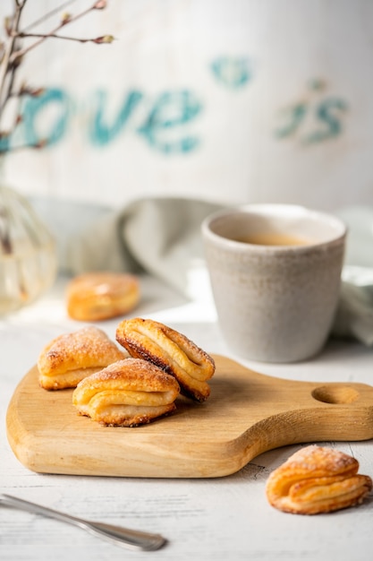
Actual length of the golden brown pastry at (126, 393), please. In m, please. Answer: Best guess, 0.054 metres.
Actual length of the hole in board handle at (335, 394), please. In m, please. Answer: Best guess, 0.026 metres.
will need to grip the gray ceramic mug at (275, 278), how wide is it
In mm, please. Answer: 92 millimetres, roughly.
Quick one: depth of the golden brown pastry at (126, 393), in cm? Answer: Around 60.7 centimetres.
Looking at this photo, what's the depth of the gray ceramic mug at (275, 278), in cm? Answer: 70.4 centimetres.
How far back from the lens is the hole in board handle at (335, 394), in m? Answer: About 0.662 metres from the camera.
